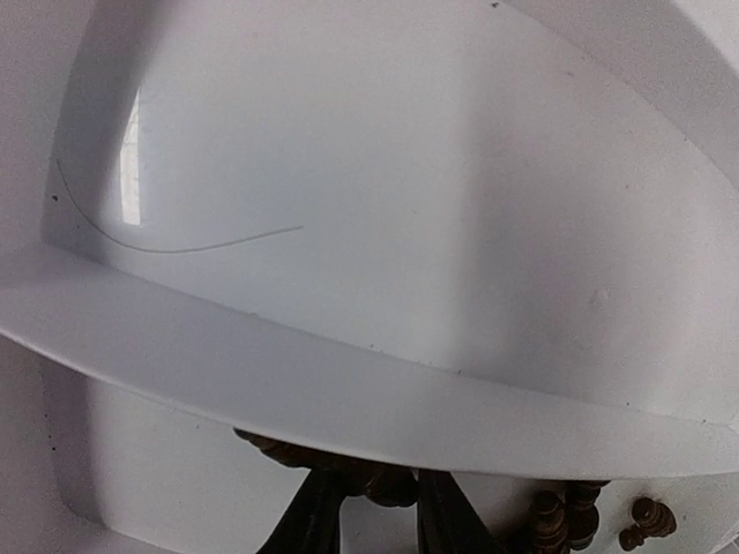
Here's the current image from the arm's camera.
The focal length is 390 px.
- how far is it the point at <348, 306> to the point at <427, 320>
Measure in inches.
- 0.7 inches
- Quick one: depth of the point at <711, 323>?
(A) 5.9 inches (B) 2.3 inches (C) 3.7 inches
- (C)
- What's the distance from my viewpoint to the point at <114, 540>?
(A) 2.3 inches (B) 6.1 inches (C) 1.5 inches (D) 3.8 inches
- (D)
- What distance separates the point at <348, 306> from the camera?
(A) 9.9 inches (B) 5.5 inches (C) 3.0 inches
- (C)
- Which lies at the greater depth: the point at <656, 263> or the point at <124, 158>?
(A) the point at <656, 263> (B) the point at <124, 158>
- (A)
- What's the depth of the point at <427, 320> in this frame?
(A) 1.9 inches (B) 5.1 inches (C) 3.1 inches
- (C)
- Tell me how far it is between the point at <711, 323> and the point at <656, 263>.
(A) 1.7 inches (B) 6.0 inches (C) 3.2 inches (D) 0.9 inches
- (A)
- Work out how far the point at <624, 360> is from the camera's viewpoint.
(A) 5.5 inches (B) 3.6 inches (C) 8.5 inches (D) 13.1 inches
- (B)
